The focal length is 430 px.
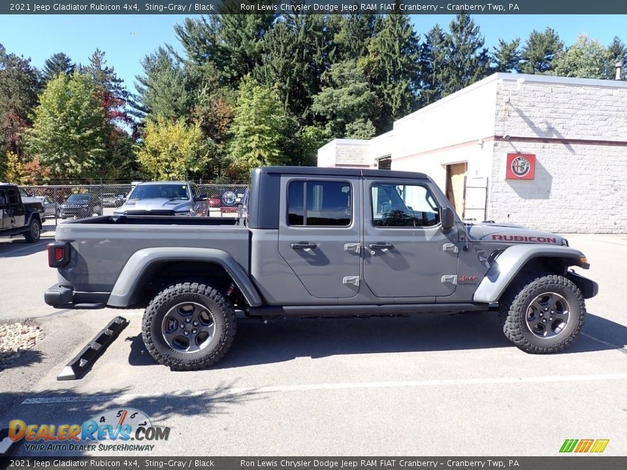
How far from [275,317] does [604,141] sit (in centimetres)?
1651

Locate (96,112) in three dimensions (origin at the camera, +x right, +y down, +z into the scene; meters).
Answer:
(-18.41, -10.38, 36.28)

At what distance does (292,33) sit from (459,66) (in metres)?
20.8

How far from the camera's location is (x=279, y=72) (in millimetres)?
42312

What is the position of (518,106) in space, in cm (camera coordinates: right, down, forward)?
(730, -458, 1527)

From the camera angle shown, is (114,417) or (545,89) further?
(545,89)

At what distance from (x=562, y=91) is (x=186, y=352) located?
16.4 meters

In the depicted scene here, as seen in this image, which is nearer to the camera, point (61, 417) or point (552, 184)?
point (61, 417)

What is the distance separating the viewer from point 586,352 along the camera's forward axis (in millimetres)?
4730

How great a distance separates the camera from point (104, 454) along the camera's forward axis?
115 inches

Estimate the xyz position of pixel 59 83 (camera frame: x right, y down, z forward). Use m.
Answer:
(-21.01, -12.57, 35.44)

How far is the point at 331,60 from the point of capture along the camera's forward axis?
4562cm

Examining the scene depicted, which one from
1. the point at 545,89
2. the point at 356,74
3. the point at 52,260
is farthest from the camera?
the point at 356,74

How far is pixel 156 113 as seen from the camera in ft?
138

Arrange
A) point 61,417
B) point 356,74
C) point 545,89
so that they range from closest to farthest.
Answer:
1. point 61,417
2. point 545,89
3. point 356,74

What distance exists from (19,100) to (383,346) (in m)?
50.9

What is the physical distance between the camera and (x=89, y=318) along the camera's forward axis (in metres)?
5.92

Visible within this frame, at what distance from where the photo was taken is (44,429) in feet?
10.4

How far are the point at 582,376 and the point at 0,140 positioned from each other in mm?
47853

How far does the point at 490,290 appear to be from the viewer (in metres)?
4.50

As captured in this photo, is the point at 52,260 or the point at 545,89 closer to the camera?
the point at 52,260

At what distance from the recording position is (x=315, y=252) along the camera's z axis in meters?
4.29

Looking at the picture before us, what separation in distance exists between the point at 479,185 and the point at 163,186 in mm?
11257
